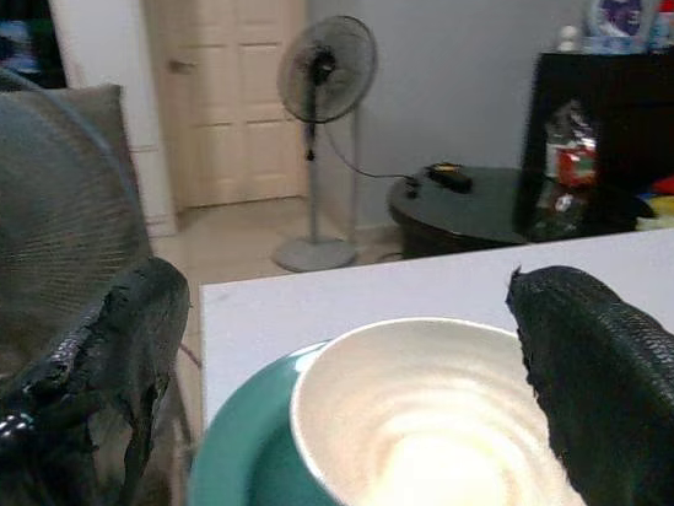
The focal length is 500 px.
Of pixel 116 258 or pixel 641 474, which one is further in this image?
pixel 116 258

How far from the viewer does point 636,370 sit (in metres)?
0.067

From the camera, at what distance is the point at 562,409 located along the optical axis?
0.085 metres

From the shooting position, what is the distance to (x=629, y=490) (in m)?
0.070

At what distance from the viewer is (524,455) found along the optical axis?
22.8 centimetres

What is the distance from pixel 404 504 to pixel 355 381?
60mm

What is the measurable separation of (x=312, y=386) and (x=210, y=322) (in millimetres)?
202

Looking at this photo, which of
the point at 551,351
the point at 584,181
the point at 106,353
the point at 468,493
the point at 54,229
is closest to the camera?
the point at 106,353

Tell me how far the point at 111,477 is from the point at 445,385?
0.216 m

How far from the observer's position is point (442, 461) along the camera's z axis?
0.240m

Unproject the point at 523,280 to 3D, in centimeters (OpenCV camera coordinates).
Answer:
(3.6, 0.5, 9.8)

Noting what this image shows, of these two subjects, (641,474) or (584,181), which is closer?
(641,474)

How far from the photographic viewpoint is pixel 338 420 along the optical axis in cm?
23.8

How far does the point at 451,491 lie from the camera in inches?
8.93

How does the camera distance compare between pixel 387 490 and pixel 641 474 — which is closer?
pixel 641 474

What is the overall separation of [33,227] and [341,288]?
366mm

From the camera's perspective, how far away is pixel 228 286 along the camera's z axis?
1.530 feet

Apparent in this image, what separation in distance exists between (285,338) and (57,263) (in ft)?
1.123

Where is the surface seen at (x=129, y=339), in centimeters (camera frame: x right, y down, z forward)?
(-3.1, 1.3, 7.1)

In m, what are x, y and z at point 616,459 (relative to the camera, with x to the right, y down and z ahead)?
(0.040, 0.029, 0.072)

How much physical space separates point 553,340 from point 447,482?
0.562 ft

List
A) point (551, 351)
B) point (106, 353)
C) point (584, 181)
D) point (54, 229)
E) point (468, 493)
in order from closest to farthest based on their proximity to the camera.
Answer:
point (106, 353) < point (551, 351) < point (468, 493) < point (54, 229) < point (584, 181)

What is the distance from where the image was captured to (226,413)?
27.1 centimetres
